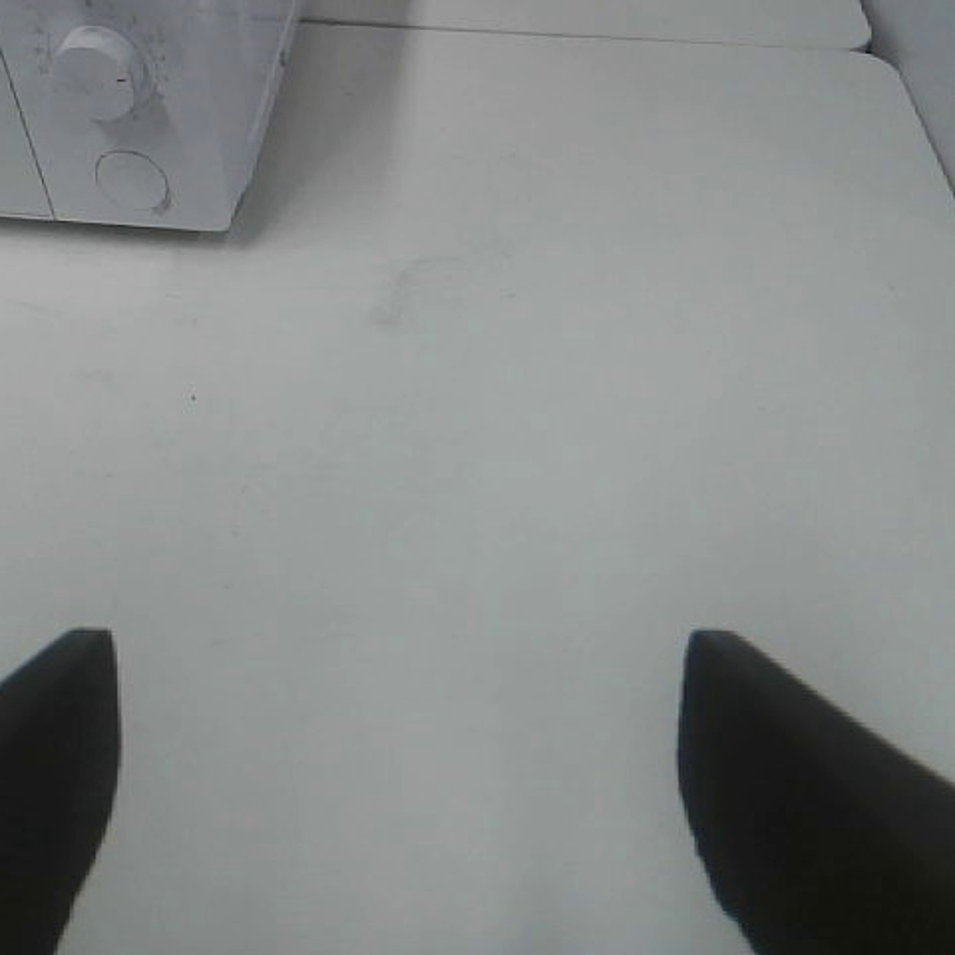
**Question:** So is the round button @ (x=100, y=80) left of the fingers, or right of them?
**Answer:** Left

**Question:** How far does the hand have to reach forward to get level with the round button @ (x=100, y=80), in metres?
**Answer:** 0.364 meters

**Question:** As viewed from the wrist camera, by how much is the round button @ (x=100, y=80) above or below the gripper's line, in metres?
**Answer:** Up by 0.063 meters

